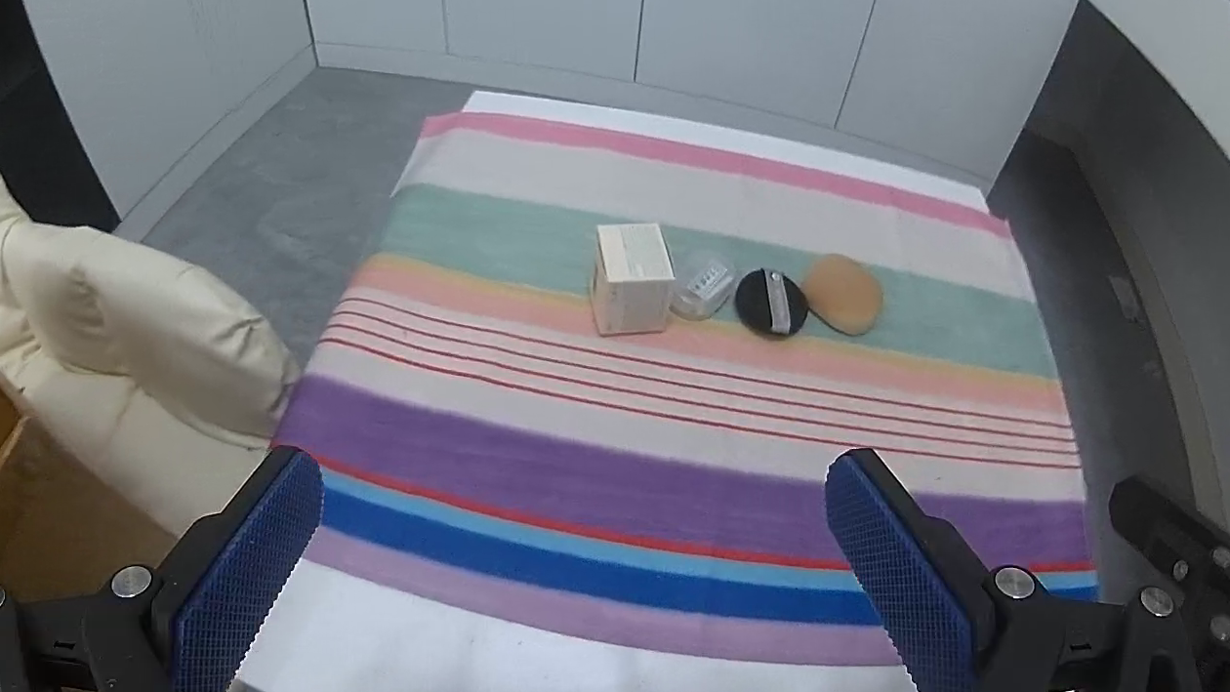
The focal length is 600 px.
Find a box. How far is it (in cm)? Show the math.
Location: (633, 275)
Edges: (632, 223), (632, 332)
Apparent size = 332 - 223 = 109 px
True size ~ 6.9 cm
Distance from the camera = focal length * true size / apparent size = 600 * 6.9 / 109 = 38.0 cm
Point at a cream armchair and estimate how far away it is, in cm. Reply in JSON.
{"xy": [139, 359], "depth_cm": 35.2}
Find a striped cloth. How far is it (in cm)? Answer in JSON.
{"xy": [518, 465], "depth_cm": 33.0}
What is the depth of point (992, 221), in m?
0.492
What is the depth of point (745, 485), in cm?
32.3
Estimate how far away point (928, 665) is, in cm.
6.1
